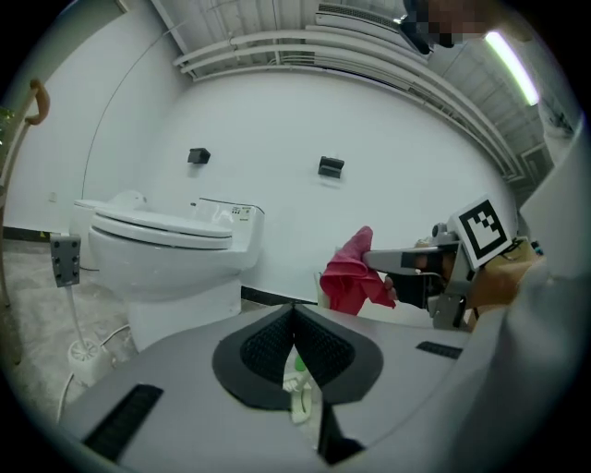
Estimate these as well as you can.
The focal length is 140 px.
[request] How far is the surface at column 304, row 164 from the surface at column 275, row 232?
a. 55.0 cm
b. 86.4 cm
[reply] a.
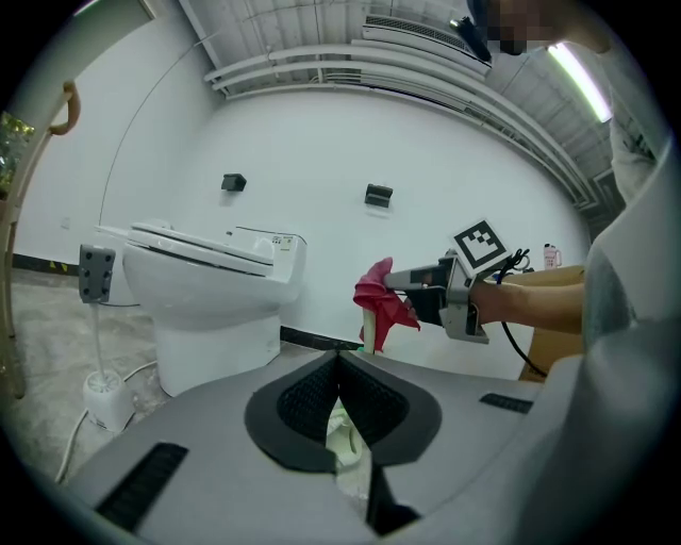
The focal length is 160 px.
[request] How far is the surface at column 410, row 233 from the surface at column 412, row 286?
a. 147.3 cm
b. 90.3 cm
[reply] b.
